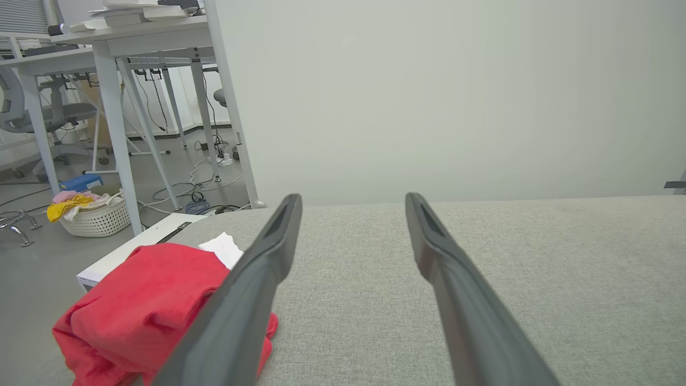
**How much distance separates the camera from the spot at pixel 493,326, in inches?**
2.2 in

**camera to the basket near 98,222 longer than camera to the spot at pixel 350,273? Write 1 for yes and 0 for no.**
1

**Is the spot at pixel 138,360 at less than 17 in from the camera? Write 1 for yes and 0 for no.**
1

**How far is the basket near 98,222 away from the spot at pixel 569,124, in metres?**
1.689 m

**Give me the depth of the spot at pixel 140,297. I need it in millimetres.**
199 mm

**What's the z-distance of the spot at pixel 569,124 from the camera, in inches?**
23.8 in

